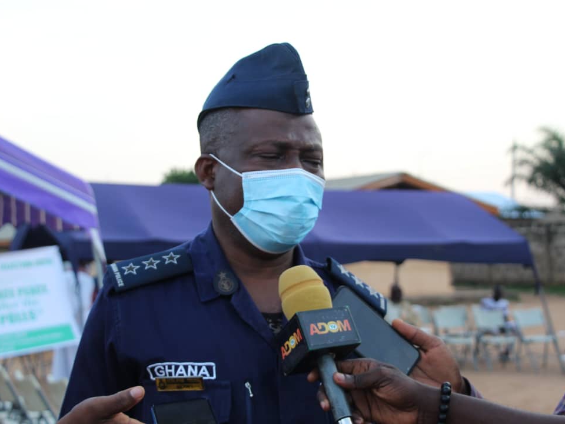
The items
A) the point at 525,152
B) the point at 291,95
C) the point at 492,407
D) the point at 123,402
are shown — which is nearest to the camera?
the point at 123,402

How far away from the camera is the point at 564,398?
6.45ft

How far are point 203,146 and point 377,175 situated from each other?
611 inches

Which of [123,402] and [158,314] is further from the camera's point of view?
[158,314]

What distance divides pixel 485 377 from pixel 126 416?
9.40 m

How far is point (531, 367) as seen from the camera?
35.2 feet

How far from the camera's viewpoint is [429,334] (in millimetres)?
1754

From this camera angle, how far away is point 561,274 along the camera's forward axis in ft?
84.8

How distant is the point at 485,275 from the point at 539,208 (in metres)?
8.56

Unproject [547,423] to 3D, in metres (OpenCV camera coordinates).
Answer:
(0.70, 0.56, 1.61)

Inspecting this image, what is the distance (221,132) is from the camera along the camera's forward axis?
6.27 feet

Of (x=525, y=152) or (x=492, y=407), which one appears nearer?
(x=492, y=407)

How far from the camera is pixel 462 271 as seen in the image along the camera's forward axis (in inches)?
1192

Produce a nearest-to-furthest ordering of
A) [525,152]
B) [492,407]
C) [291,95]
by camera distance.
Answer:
[492,407] < [291,95] < [525,152]

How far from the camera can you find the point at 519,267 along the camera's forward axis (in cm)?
2764

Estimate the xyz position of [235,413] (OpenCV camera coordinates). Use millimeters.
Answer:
(-124, 532, 1615)

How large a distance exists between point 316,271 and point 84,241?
7700 millimetres

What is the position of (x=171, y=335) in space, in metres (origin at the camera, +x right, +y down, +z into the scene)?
(-0.30, 0.34, 1.66)

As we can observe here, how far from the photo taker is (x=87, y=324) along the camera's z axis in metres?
1.68

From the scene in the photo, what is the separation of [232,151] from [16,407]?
14.6ft

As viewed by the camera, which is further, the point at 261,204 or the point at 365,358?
the point at 261,204

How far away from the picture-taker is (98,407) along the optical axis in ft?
4.25

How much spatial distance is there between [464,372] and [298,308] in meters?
9.92
